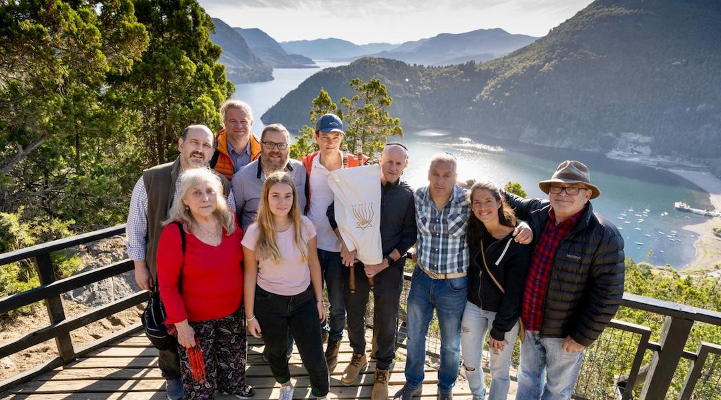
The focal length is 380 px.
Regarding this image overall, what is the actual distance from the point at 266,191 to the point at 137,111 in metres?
11.1

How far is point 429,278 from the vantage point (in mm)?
2492

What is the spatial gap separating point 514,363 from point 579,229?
5.86 meters

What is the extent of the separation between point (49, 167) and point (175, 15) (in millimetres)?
6038

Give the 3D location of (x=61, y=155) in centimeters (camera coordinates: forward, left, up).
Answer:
(913, 719, 107)

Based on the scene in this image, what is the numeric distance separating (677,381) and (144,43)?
17.4 meters

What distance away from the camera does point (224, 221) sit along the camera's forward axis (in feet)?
7.26

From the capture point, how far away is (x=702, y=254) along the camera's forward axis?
198 ft

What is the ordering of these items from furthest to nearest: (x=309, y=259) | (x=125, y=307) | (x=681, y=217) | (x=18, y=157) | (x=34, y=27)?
(x=681, y=217) > (x=18, y=157) > (x=34, y=27) > (x=125, y=307) > (x=309, y=259)

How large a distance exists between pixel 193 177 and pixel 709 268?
7323cm

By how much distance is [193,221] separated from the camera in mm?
2166

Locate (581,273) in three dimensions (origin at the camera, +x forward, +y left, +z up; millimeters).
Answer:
(2014, -1174, -391)

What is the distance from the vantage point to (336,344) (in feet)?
9.89

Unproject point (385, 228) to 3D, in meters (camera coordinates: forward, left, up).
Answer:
(2.55, -0.17, -0.19)

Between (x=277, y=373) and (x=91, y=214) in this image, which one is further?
(x=91, y=214)

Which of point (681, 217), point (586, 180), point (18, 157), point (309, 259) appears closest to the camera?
point (586, 180)

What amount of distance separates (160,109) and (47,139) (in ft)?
12.9

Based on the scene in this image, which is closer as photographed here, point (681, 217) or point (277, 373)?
point (277, 373)

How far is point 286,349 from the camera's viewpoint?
2.46 m

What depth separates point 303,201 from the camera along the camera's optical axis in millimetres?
2662

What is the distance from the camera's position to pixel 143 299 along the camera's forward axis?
10.5 ft

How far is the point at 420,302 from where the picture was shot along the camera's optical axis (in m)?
2.52

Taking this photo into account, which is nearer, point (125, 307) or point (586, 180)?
point (586, 180)
